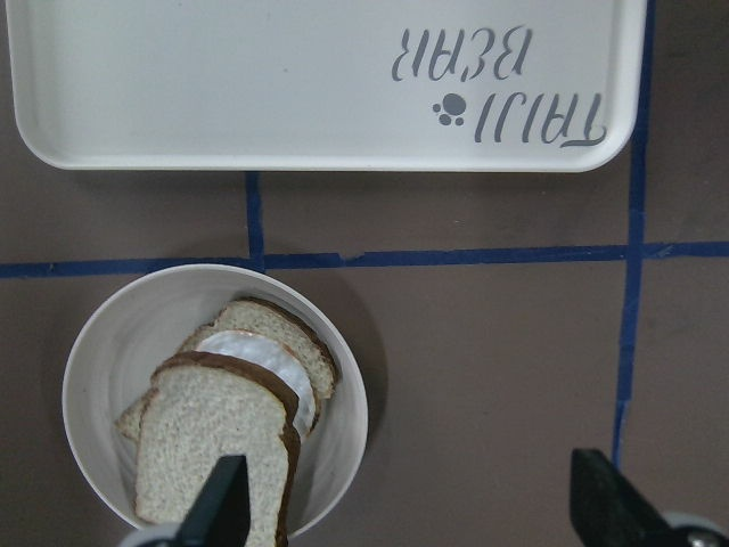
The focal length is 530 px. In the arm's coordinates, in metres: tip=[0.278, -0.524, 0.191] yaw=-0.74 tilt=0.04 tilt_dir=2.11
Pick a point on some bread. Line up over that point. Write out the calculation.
Bread: at (206, 438)
Going straight down, the gripper lands at: (397, 330)
Error right in the image ≈ -0.119 m
Error up in the image ≈ -0.056 m
Image right, in the arm's axes = (cos(yaw), sin(yaw)) = (cos(-0.74), sin(-0.74)) = (0.738, -0.674)
Image up, in the arm's axes = (-sin(yaw), cos(yaw)) = (0.674, 0.738)
Move = error right · image right + error up · image up = -0.119 · (0.738, -0.674) + (-0.056) · (0.674, 0.738) = (-0.126, 0.039) m
Target = tip + move = (0.278, -0.524) + (-0.126, 0.039) = (0.152, -0.485) m
Distance to move = √((-0.126)² + 0.039²) = 0.132 m
Lined up before the move (within 0.02 m)? 0.132 ≥ 0.02, so no
